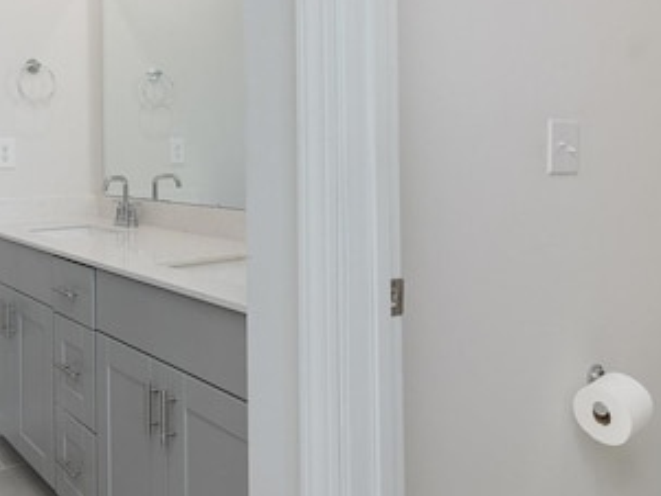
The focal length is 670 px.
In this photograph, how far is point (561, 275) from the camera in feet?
4.97

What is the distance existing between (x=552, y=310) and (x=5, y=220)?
202 centimetres

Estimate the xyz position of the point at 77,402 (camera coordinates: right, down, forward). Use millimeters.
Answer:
(-711, 436, 1854)

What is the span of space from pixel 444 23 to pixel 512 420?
76cm

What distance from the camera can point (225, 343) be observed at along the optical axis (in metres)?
1.32

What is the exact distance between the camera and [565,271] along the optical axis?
1527mm

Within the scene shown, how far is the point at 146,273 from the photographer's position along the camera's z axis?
4.99ft

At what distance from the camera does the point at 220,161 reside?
2.24 m

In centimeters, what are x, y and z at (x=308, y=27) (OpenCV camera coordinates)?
(-3, -32, 96)

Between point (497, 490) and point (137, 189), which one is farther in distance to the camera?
point (137, 189)

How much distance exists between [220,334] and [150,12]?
1625mm

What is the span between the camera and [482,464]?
1.35 m

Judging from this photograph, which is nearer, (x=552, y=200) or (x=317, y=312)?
(x=317, y=312)

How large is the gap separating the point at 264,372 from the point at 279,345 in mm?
59

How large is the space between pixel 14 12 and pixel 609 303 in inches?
90.7

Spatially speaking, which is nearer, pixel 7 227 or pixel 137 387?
pixel 137 387

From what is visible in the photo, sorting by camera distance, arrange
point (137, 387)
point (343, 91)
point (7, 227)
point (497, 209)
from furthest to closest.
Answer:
point (7, 227)
point (137, 387)
point (497, 209)
point (343, 91)

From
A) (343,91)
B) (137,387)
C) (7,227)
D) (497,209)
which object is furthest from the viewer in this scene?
(7,227)

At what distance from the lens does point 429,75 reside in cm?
115

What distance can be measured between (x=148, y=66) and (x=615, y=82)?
64.0 inches

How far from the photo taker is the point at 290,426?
1.08 m

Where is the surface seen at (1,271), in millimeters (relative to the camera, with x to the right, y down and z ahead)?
(-1200, 92, 2315)

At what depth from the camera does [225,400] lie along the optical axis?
1.34 metres
